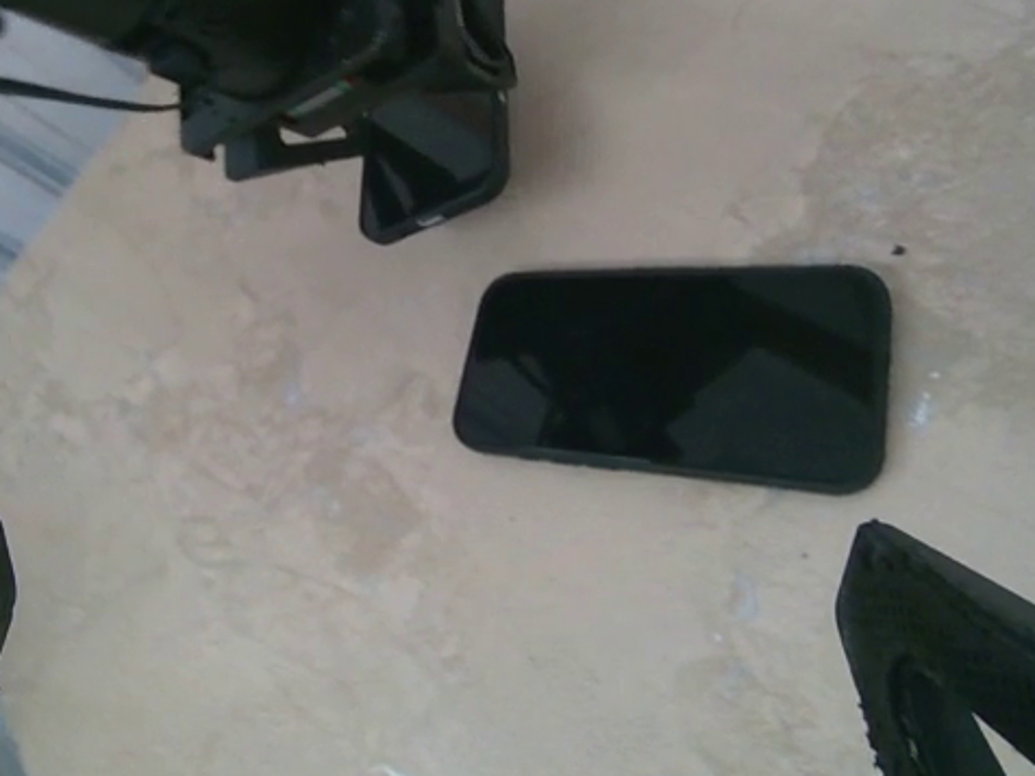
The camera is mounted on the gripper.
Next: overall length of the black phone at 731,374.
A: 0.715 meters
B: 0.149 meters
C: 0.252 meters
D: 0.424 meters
B
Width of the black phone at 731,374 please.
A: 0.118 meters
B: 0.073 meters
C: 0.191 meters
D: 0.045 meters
B
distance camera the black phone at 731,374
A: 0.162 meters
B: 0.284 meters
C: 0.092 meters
B
